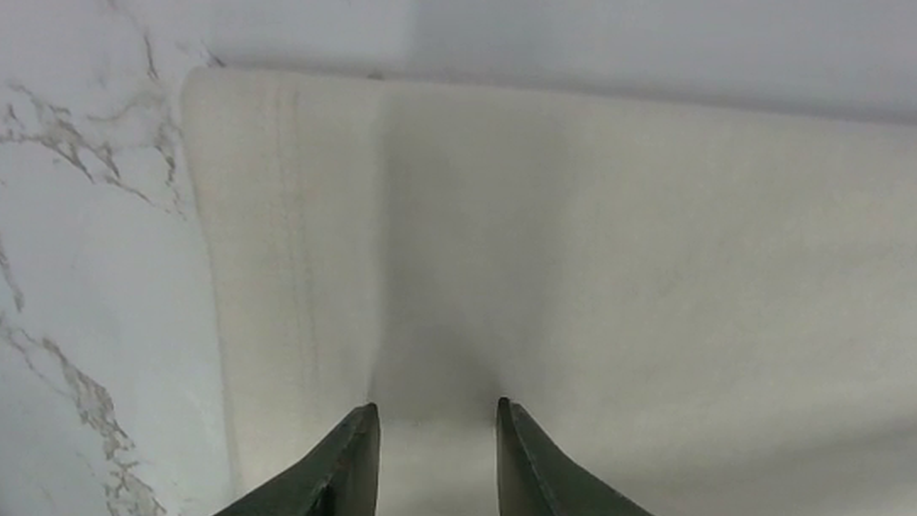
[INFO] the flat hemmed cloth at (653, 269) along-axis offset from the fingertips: 19 mm
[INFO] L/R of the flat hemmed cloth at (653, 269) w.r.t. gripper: right
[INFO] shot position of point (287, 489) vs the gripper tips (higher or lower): lower
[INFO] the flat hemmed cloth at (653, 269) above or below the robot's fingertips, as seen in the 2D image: above
